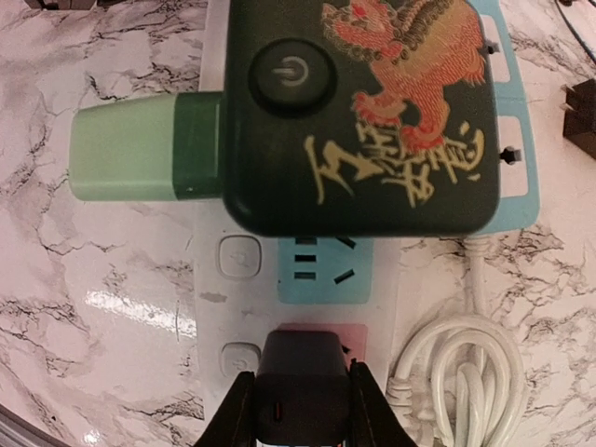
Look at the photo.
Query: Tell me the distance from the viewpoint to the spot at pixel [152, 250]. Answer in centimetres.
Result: Close to 15 cm.
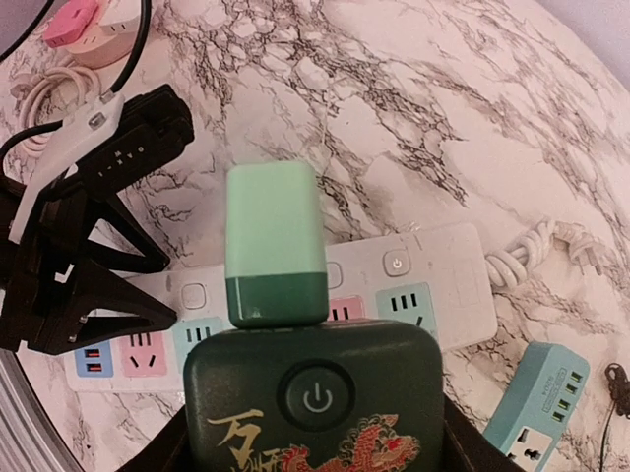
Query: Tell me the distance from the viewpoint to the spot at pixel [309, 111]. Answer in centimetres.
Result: Close to 26 cm.
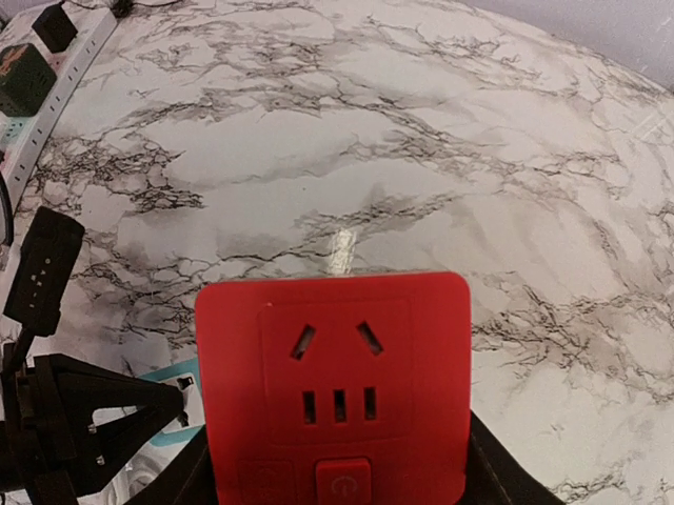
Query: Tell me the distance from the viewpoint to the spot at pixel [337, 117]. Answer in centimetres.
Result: Close to 29 cm.
